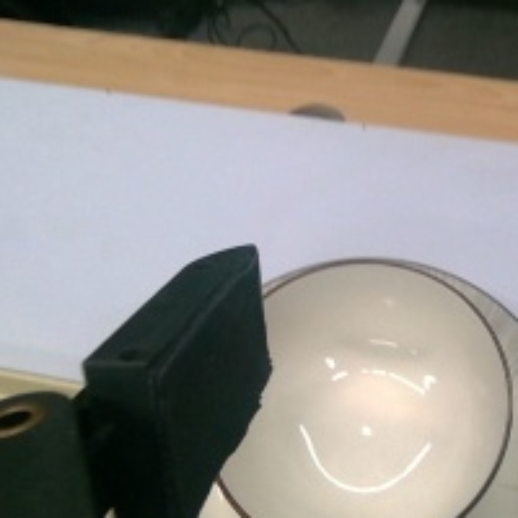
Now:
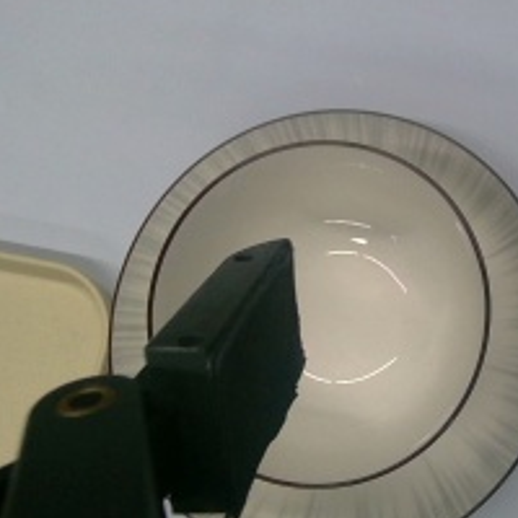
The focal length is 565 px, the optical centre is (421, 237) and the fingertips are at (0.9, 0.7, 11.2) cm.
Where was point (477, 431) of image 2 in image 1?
out of view
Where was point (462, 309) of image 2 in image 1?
[483, 412]
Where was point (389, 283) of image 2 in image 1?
[414, 400]
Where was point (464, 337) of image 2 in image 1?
[486, 436]
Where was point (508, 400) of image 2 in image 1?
out of view
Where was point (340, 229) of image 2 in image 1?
[370, 348]
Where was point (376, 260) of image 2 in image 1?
[402, 378]
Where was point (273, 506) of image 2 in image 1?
out of view
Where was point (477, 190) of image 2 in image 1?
[490, 316]
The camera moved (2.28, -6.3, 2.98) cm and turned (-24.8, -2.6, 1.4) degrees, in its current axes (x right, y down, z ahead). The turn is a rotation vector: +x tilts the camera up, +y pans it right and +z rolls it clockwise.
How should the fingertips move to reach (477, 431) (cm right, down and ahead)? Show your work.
Match in image 1: out of view, so can't triangulate
Depth ≈ 22.4 cm
Right of the camera = (x − centre x) × depth ÷ focal length = (477 − 421) × 22.4 ÷ 565 = 2.2 cm
Down from the camera = (y − centre y) × depth ÷ focal length = (431 − 237) × 22.4 ÷ 565 = 7.7 cm
Offset = (right, down, depth) − fingertips = (2.2, 7.7, 22.4) − (0.9, 0.7, 11.2) = (1.3, 7.0, 11.2) cm
Would closing now pinch that exact spot? no
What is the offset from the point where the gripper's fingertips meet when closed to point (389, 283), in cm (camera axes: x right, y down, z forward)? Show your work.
Match in image 1: (414, 400)
Lens distortion: small
Corrected for the turn = (414, 400) rotated by (24.8, 2.6, -1.4) degrees = (441, 150)
Disparity in y = 150 − 283 = -133 px
Pixels from centre = 150 − 237 = -87 px
Depth = (focal length × move down − pixels from centre × move ahead) ÷ disparity = (565 × (-6.3) − (-87) × 2.98) ÷ (-133) = (-3559.5 − (-259.26)) ÷ (-133) = -3300.24 ÷ (-133) = 24.8 cm
Right of the camera = (x − centre x) × depth ÷ focal length = (389 − 421) × 24.8 ÷ 565 = -1.4 cm
Down from the camera = (y − centre y) × depth ÷ focal length = (283 − 237) × 24.8 ÷ 565 = 2.0 cm
Offset = (right, down, depth) − fingertips = (-1.4, 2.0, 24.8) − (0.9, 0.7, 11.2) = (-2.3, 1.3, 13.6) cm
Would closing now pinch that exact spot? no
